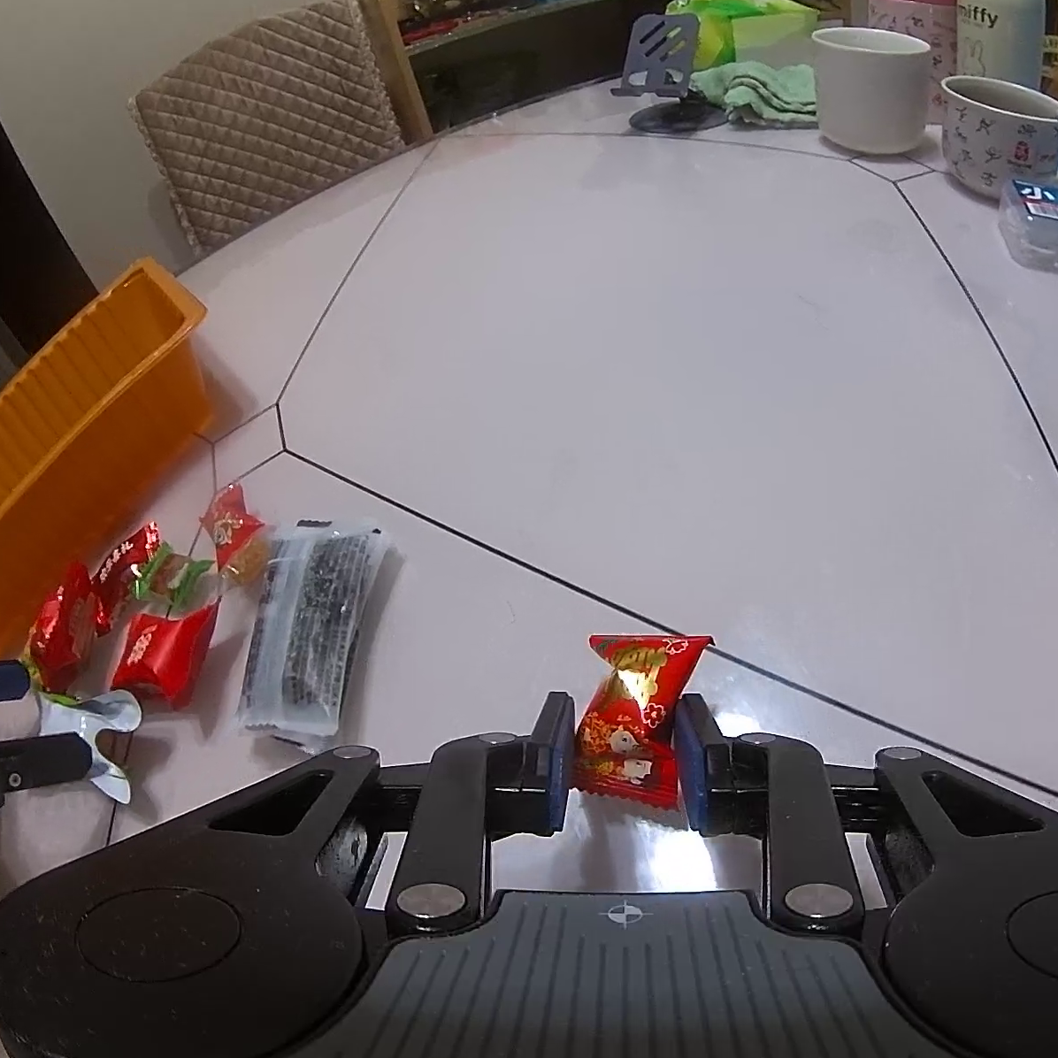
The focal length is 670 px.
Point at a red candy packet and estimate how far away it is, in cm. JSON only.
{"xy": [623, 735], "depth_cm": 13.7}
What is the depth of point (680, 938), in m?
0.053
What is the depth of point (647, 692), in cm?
14.2
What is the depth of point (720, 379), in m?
0.277
